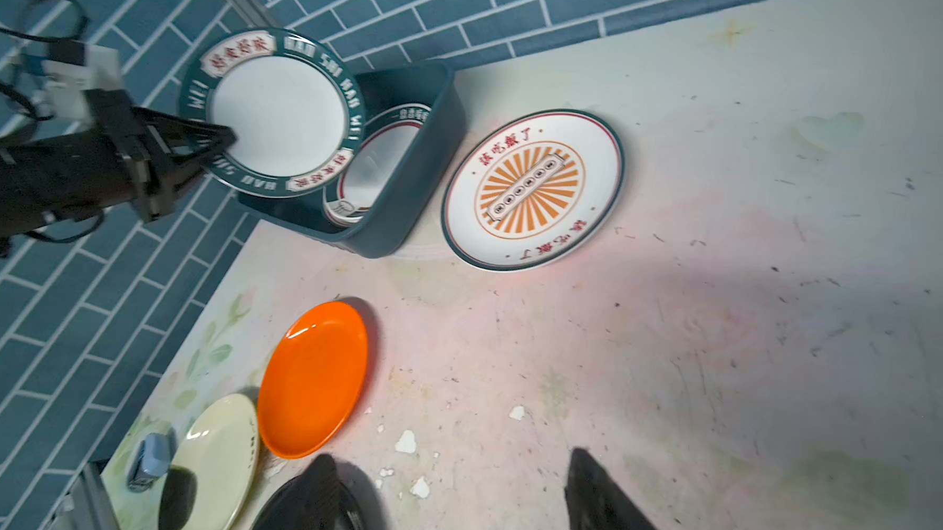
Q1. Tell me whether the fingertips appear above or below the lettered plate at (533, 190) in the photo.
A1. Below

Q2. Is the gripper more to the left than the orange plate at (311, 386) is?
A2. No

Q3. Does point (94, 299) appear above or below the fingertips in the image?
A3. Above

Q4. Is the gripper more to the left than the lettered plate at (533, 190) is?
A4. Yes

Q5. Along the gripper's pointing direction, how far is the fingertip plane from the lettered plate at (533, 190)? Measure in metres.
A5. ~0.287 metres

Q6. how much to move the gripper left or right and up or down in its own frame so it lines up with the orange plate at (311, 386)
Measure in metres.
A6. Left by 0.140 metres, then down by 0.193 metres

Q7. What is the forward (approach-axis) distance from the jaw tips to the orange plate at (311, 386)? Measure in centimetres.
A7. ~22.7 centimetres

